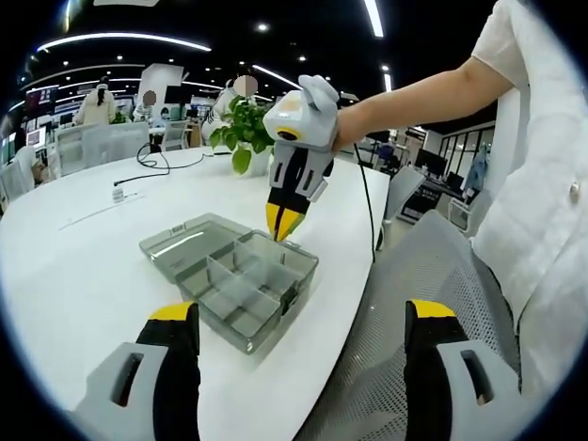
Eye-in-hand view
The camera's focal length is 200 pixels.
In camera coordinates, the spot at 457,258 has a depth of 184 mm.
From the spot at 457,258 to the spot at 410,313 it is 172 mm.
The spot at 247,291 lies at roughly 208 mm from the camera.
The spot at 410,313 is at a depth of 86 mm.
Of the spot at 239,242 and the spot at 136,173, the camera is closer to the spot at 239,242.
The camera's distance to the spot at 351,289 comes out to 300 mm.
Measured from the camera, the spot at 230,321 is 209 mm away.
